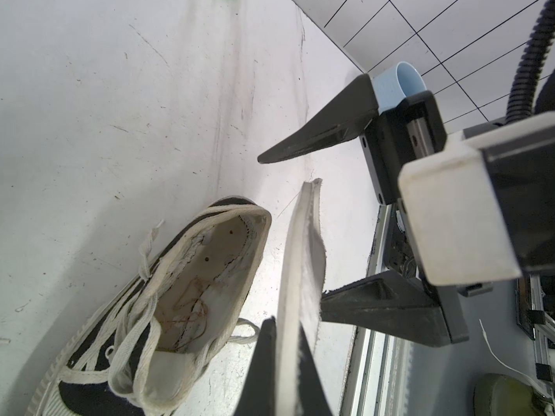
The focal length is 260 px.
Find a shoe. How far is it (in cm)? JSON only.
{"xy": [183, 296], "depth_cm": 24.7}
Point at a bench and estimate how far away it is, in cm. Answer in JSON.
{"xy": [54, 110], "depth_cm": 24.6}
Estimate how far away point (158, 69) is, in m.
0.310
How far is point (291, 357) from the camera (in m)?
0.070
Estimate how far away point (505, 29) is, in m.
0.438
